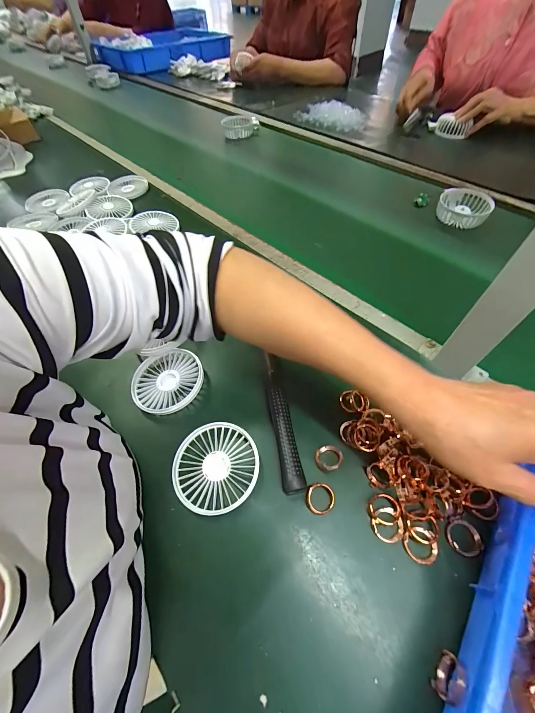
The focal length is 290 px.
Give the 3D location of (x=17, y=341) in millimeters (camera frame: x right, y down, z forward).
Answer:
(-146, -8, 170)

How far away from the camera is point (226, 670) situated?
0.231m

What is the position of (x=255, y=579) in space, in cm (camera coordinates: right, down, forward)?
(-1.1, 20.3, 26.5)

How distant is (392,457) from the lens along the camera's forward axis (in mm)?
288

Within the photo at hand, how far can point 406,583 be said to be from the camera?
251 mm

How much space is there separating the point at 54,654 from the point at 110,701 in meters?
0.056

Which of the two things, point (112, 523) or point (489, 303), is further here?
point (489, 303)

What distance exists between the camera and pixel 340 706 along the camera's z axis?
0.706 feet

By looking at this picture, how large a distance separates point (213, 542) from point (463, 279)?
0.523 metres

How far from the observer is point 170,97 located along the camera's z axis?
3.309ft

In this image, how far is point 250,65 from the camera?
1051 mm

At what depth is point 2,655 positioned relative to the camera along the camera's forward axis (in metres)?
0.137

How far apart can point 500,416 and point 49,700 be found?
0.296 m

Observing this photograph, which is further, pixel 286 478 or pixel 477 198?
pixel 477 198

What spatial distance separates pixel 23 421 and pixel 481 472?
293mm

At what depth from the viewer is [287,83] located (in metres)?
1.083

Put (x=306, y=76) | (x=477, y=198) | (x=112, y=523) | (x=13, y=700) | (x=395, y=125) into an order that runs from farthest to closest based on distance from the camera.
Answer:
1. (x=306, y=76)
2. (x=395, y=125)
3. (x=477, y=198)
4. (x=112, y=523)
5. (x=13, y=700)

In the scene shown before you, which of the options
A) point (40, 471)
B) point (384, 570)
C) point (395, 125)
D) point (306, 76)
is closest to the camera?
point (40, 471)

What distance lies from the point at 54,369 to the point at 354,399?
28.3cm

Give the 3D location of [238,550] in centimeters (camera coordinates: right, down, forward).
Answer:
(-2.8, 18.4, 27.7)

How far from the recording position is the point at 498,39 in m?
0.766

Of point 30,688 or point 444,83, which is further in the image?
point 444,83

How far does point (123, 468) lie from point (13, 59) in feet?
6.086
